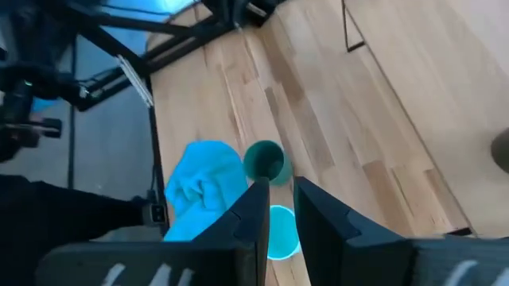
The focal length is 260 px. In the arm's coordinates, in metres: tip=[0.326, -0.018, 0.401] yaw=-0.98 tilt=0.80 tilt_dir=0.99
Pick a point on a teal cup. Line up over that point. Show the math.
Teal cup: at (283, 235)
Spot straight below the gripper: (351, 228)
Gap right in the image ~ -0.122 m
Gap up in the image ~ -0.010 m
Image right, in the arm's axes = (cos(yaw), sin(yaw)) = (cos(-0.98), sin(-0.98)) = (0.557, -0.830)
Image up, in the arm's axes = (-sin(yaw), cos(yaw)) = (0.830, 0.557)
Move = gap right * image right + gap up * image up = -0.122 * (0.557, -0.830) + (-0.010) * (0.830, 0.557) = (-0.076, 0.096) m
Target = tip + move = (0.326, -0.018) + (-0.076, 0.096) = (0.250, 0.078) m
Length of the move = sqrt((-0.076)**2 + 0.096**2) = 0.122 m
Lined up to begin with (within 0.02 m)? 0.122 >= 0.02, so no
